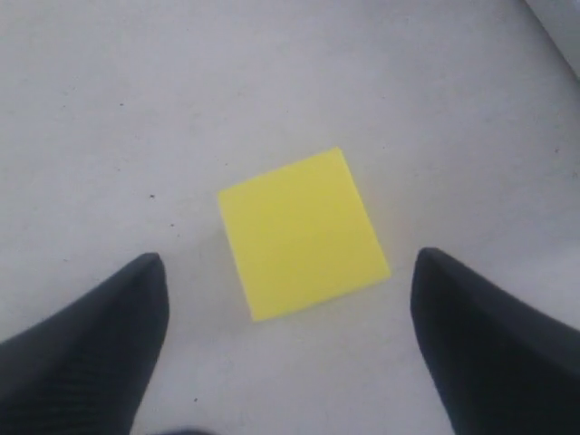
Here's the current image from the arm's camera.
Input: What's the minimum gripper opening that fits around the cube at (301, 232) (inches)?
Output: That'd be about 2.4 inches.
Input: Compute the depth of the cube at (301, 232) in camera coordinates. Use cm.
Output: 18.7 centimetres.
